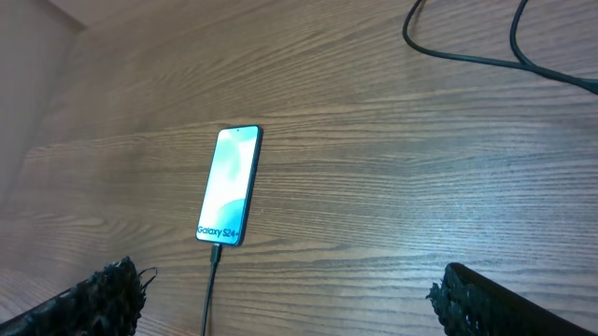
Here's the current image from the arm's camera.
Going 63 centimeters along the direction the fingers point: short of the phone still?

Nope.

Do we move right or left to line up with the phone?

left

